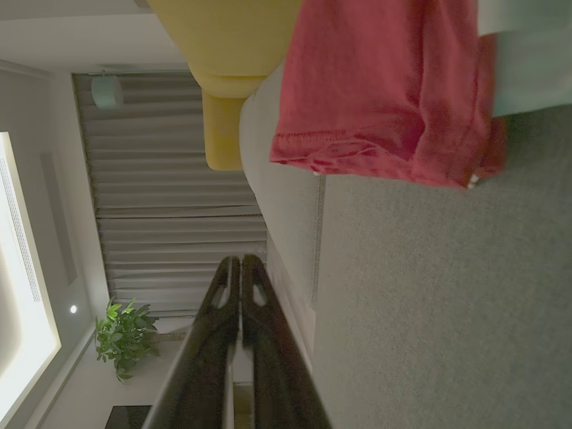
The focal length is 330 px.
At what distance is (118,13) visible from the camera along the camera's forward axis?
1496 millimetres

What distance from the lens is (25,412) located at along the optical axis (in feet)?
7.72

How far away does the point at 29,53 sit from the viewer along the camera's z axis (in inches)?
84.15

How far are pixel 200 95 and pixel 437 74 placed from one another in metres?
3.64

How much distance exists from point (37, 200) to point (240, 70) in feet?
8.92

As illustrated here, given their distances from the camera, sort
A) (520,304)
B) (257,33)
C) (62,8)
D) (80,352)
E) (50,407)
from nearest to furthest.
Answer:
(520,304), (257,33), (62,8), (50,407), (80,352)

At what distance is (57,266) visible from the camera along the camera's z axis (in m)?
3.10

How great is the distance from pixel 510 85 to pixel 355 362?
238 millimetres

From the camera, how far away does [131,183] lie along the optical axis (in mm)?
3511

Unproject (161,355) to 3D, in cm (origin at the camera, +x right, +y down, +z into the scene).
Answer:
(-135.3, 154.0, 328.7)

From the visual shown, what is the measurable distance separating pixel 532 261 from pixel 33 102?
3868 mm

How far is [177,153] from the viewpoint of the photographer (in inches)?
138.96

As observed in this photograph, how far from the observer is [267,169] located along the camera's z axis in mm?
956

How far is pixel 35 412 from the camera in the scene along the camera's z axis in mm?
2440

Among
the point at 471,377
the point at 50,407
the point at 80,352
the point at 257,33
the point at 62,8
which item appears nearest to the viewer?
the point at 471,377

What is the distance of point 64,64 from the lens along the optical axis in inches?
104.09

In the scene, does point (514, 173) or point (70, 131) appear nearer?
point (514, 173)

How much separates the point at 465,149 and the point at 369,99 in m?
0.06

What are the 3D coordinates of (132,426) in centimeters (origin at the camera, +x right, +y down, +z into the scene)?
(-122.3, 171.4, 233.2)

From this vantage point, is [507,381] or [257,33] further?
[257,33]

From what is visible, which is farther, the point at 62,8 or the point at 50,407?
the point at 50,407

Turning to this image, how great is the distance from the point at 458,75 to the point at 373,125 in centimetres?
3.8

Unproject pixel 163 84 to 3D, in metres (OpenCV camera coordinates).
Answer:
(-1.280, -1.357, 3.342)
